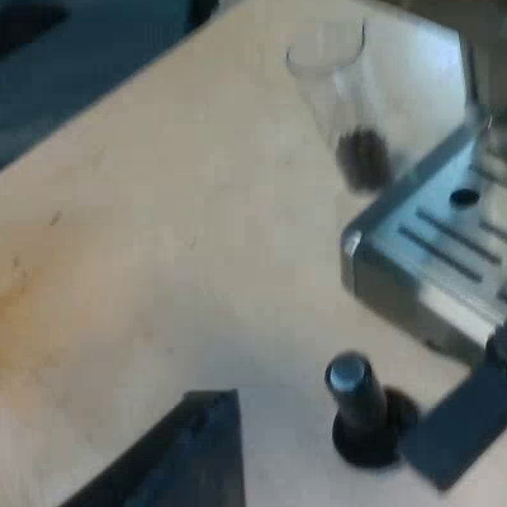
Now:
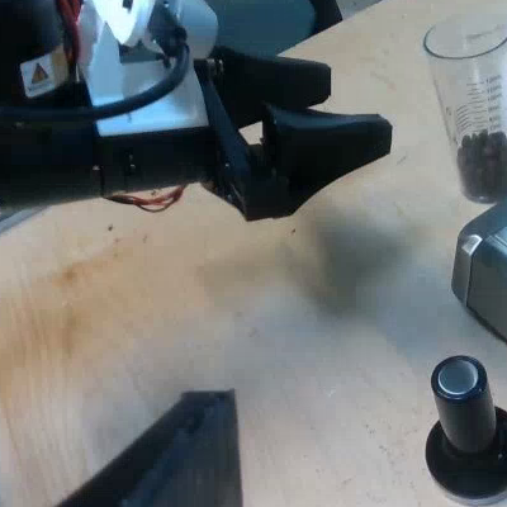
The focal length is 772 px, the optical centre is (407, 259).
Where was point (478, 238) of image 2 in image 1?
[357, 239]
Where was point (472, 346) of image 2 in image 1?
[365, 333]
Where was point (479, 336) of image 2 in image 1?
[371, 323]
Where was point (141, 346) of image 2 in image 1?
[61, 375]
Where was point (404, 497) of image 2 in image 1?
[319, 477]
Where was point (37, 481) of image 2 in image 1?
out of view
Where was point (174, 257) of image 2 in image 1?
[79, 284]
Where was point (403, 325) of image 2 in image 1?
[303, 321]
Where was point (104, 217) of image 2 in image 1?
[5, 252]
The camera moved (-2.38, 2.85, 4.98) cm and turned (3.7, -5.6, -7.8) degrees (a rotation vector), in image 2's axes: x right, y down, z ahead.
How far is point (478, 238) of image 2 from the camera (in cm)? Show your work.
In image 1: (357, 239)
Lens distortion: small
With the camera's turn undone = (357, 239) rotated by (-3.7, 5.6, 7.8) degrees = (432, 287)
Parallax in y = 287 − 238 = 49 px
Pixels from centre = 287 − 259 = 28 px
Depth = (focal length × move down − pixels from centre × move ahead) / parallax = (772 × 2.85 − 28 × 4.98) / 49 = (2200.2 − 139.44) / 49 = 2060.76 / 49 = 42.1 cm
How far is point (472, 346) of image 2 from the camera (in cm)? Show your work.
In image 1: (365, 333)
Lens distortion: small
With the camera's turn undone = (365, 333) rotated by (-3.7, 5.6, 7.8) degrees = (427, 382)
Parallax in x = 427 − 472 = -45 px
Pixels from centre = 427 − 407 = 20 px
Depth = (focal length × move right − pixels from centre × move ahead) / parallax = (772 × (-2.38) − 20 × 4.98) / (-45) = (-1837.36 − 99.6) / (-45) = -1936.96 / (-45) = 43.0 cm
